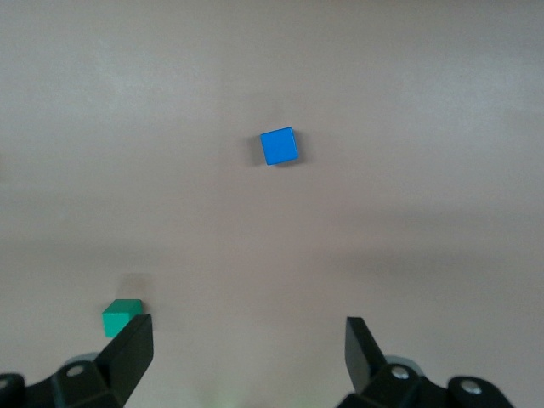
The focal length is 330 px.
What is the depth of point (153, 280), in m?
0.609
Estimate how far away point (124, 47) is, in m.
0.521
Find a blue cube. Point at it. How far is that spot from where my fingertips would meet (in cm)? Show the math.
Where the fingertips would meet: at (252, 325), depth ≈ 16.4 cm
Blue cube: at (279, 146), depth ≈ 50.6 cm
Ahead = object depth - fingertip depth = 50.6 - 16.4 = 34.2 cm
Right of the fingertips ≈ 1.9 cm
Down from the fingertips ≈ -15.0 cm
Straight-line distance = √(ahead² + right² + down²) = √(34.2² + 1.9² + (-15.0)²) = 37.4 cm
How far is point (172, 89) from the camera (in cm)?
53.5
